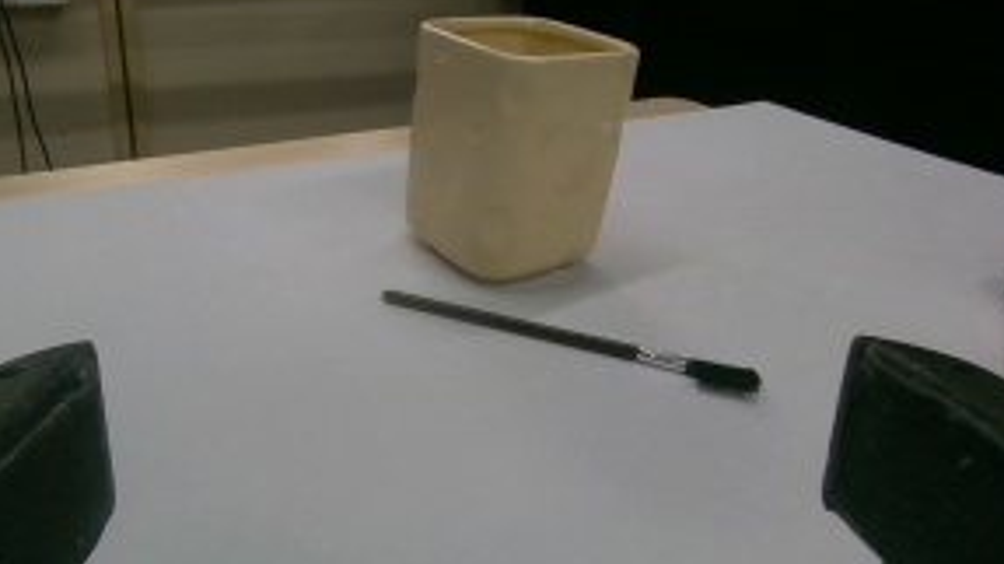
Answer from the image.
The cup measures 9.6 centimetres across.
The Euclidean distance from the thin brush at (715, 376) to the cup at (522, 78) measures 14.4 centimetres.
